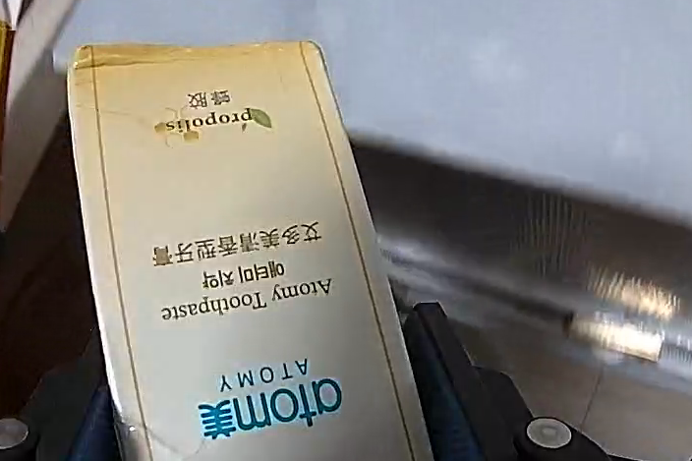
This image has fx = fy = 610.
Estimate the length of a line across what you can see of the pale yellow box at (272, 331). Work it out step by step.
True size ≈ 4.6 cm
Endpoints: (107, 369), (393, 304)
Size in pixels = √((393 − 107)² + (369 − 304)²) = 293 px
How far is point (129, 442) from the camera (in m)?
0.083
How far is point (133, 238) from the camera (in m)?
0.096
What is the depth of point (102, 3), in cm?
35.9
